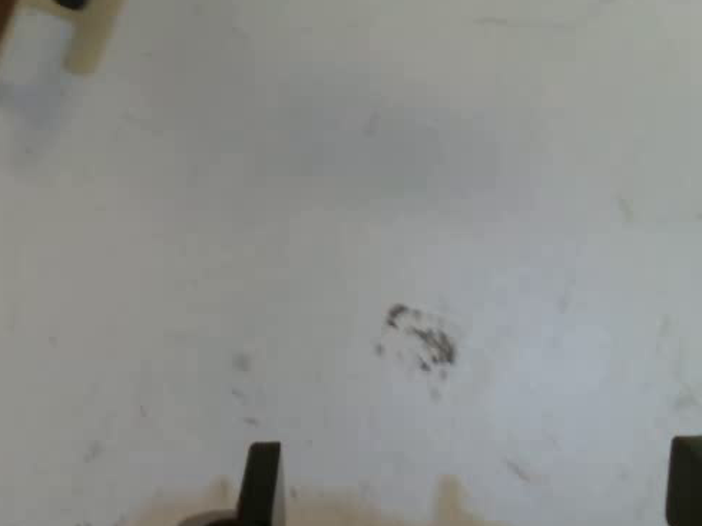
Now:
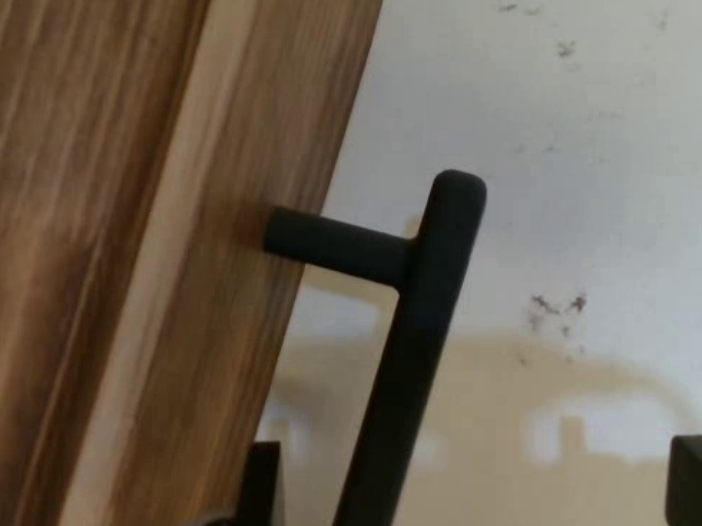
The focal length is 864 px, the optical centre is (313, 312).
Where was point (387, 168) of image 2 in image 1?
out of view
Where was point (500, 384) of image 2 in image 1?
out of view
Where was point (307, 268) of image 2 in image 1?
out of view
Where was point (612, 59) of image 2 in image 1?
out of view
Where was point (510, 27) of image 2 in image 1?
out of view
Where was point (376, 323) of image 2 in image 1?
out of view
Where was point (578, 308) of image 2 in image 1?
out of view
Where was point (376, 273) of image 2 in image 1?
out of view
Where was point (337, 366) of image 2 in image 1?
out of view
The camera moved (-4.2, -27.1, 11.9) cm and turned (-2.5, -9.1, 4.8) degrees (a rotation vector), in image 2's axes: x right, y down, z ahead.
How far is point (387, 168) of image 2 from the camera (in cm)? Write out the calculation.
Same point in image 1: out of view, so can't triangulate
Estimated depth ≈ 31.2 cm
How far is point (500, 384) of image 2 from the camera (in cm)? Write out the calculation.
Same point in image 1: out of view, so can't triangulate
Estimated depth ≈ 29.5 cm
